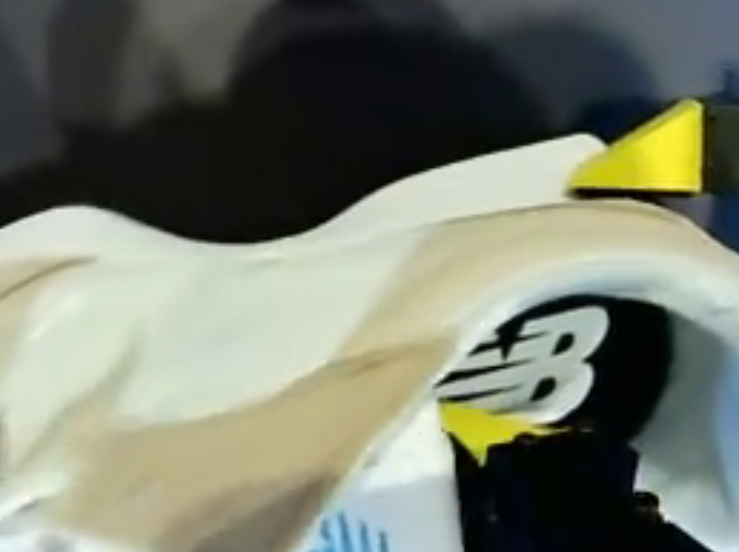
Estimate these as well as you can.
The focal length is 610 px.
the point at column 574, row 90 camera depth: 18 centimeters
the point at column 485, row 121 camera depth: 17 centimeters
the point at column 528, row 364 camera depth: 15 centimeters
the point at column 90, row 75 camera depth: 15 centimeters
